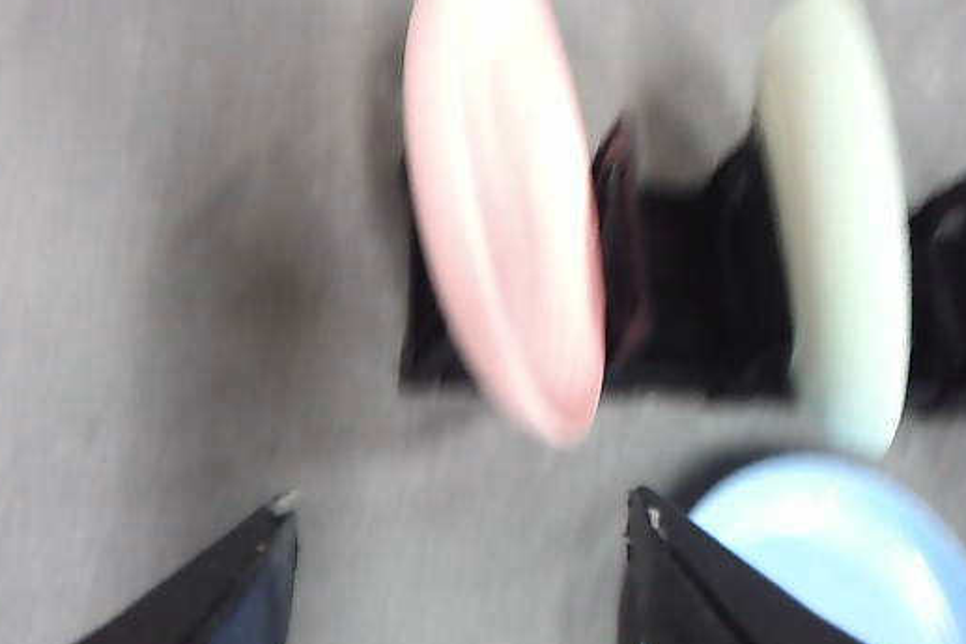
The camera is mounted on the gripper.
To group a napkin with the blue plate at pixel (830, 529), which side of the photo, left or right, should it be placed on?
Answer:
right
For someone behind the camera facing the same way, is the blue plate at pixel (830, 529) on their left-hand side?
Answer:
no
